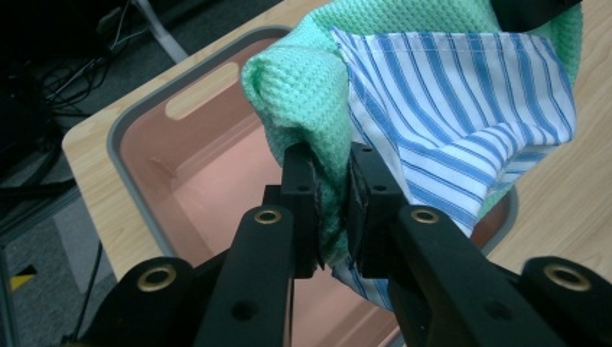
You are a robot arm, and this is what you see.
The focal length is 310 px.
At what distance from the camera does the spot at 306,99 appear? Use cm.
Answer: 8.9 cm
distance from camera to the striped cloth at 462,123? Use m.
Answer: 0.119 m
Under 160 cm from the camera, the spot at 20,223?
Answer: yep
